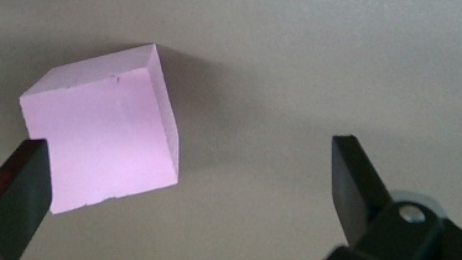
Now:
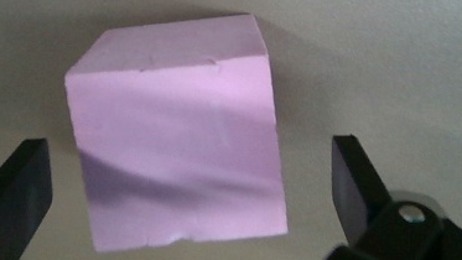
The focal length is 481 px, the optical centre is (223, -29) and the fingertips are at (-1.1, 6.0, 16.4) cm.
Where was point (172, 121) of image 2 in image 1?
[92, 118]
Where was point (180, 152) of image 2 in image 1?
[99, 138]
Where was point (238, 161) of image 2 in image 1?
[137, 139]
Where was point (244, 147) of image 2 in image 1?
[140, 129]
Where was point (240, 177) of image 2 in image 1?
[140, 150]
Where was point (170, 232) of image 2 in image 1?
[100, 193]
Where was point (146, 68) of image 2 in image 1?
[71, 86]
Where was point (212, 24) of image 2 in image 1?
[123, 53]
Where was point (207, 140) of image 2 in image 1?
[116, 128]
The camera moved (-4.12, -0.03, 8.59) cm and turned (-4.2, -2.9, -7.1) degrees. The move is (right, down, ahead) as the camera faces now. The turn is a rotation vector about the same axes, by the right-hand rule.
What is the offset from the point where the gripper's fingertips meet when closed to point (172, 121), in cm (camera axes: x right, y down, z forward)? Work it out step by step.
Same point in image 1: (92, 118)
Lens distortion: small
Corrected for the turn = (92, 118) rotated by (4.2, 2.9, 7.1) degrees = (105, 64)
Shift in x = 105 - 172 = -67 px
Pixels from centre = 105 - 223 = -118 px
Depth = (focal length × move right - pixels from centre × move ahead) / shift = (481 × (-4.12) - (-118) × 8.59) / (-67) = (-1981.72 - (-1013.62)) / (-67) = -968.1 / (-67) = 14.4 cm
Right of the camera = (x - centre x) × depth / focal length = (172 - 223) × 14.4 / 481 = -1.5 cm
Down from the camera = (y - centre y) × depth / focal length = (121 - (-29)) × 14.4 / 481 = 4.5 cm
From the fingertips = (right, down, depth) - fingertips = (-1.5, 4.5, 14.4) - (-1.1, 6.0, 16.4) = (-0.4, -1.5, -2.0) cm
Would closing now pinch that exact spot? maybe
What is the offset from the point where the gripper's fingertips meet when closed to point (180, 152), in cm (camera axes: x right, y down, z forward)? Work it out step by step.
Same point in image 1: (99, 138)
Lens distortion: small
Corrected for the turn = (99, 138) rotated by (4.2, 2.9, 7.1) degrees = (110, 83)
Shift in x = 110 - 180 = -70 px
Pixels from centre = 110 - 223 = -113 px
Depth = (focal length × move right - pixels from centre × move ahead) / shift = (481 × (-4.12) - (-113) × 8.59) / (-70) = (-1981.72 - (-970.67)) / (-70) = -1011.05 / (-70) = 14.4 cm
Right of the camera = (x - centre x) × depth / focal length = (180 - 223) × 14.4 / 481 = -1.3 cm
Down from the camera = (y - centre y) × depth / focal length = (152 - (-29)) × 14.4 / 481 = 5.4 cm
From the fingertips = (right, down, depth) - fingertips = (-1.3, 5.4, 14.4) - (-1.1, 6.0, 16.4) = (-0.2, -0.6, -2.0) cm
Would closing now pinch that exact spot? yes
